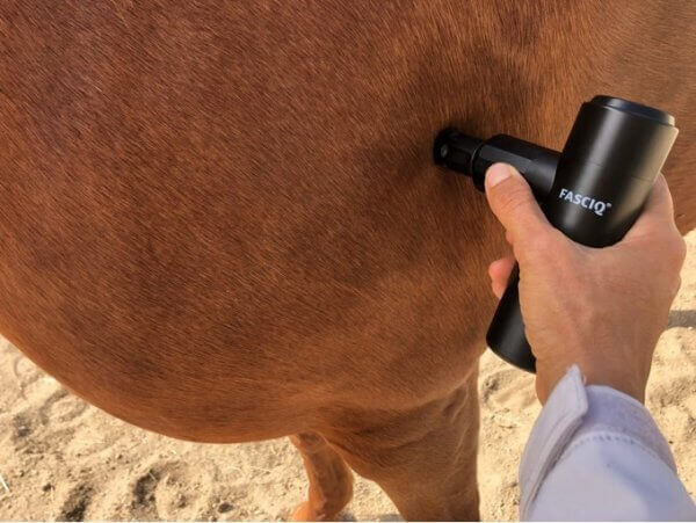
Input: Camera distance of the point at (364, 441)? Report lengths in metres. Just the number.
Output: 0.850
Input: The point at (434, 118) from the metal shaft of massage gun located at (570, 187), distance? Report lengths in metres. Just the number.
Output: 0.092
Input: Is the separation between the metal shaft of massage gun and the camera under 0.3 m?
Output: No
Input: How far is the point at (26, 123) away from the point at (364, 441)? Report lengths in metres. Just the number.
Output: 0.389
Input: I'd like the distance from the camera to the point at (434, 118). Report lengths in metres. Just the number.
Output: 0.649
